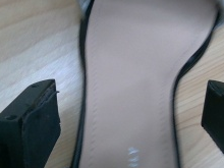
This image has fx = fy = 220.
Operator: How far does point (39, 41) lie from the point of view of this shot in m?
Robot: 0.143
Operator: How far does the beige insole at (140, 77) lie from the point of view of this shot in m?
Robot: 0.124
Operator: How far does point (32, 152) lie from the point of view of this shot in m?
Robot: 0.076
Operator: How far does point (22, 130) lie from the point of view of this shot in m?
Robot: 0.071
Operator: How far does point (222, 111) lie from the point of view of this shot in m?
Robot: 0.088
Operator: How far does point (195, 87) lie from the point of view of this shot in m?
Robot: 0.154
